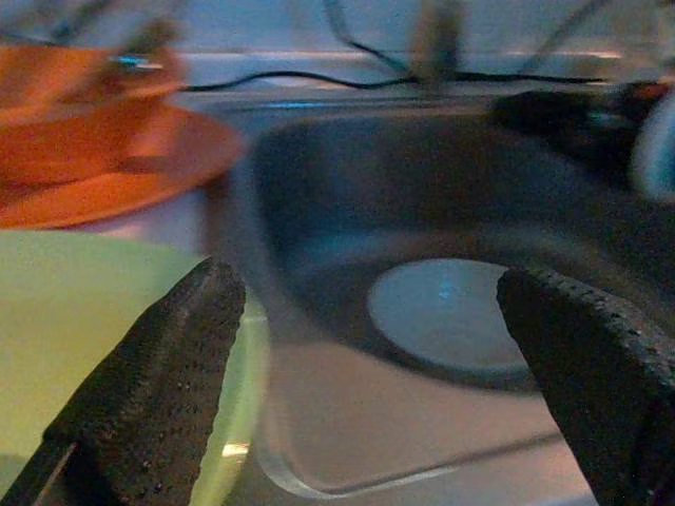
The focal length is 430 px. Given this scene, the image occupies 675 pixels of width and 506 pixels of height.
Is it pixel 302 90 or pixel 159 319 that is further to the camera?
pixel 302 90

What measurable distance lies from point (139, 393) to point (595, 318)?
74 mm

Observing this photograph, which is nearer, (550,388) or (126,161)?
(550,388)

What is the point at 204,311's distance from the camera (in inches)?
3.15

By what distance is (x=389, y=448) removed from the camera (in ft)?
0.447

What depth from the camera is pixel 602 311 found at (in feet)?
0.235

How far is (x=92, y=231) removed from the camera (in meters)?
0.227

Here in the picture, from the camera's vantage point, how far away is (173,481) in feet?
0.221

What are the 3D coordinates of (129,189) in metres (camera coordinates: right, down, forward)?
(-0.129, -0.043, 0.261)

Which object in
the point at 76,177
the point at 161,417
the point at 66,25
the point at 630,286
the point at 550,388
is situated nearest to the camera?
the point at 161,417

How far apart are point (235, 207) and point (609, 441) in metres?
0.226

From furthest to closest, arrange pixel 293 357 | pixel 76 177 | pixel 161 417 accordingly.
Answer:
pixel 76 177, pixel 293 357, pixel 161 417

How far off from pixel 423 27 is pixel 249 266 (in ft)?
1.331

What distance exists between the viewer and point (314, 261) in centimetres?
46.7

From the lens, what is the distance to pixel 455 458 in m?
0.135

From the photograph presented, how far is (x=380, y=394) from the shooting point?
0.503 ft

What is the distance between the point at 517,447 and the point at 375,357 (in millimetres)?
58

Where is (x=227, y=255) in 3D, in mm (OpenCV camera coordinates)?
(-56, -1, 218)

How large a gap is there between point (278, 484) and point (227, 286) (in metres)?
0.069

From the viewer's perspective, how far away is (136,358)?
2.56 inches

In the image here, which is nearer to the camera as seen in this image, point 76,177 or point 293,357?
point 293,357

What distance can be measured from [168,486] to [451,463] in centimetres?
9.6

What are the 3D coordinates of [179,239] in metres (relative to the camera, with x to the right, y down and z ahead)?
(-0.084, -0.010, 0.227)
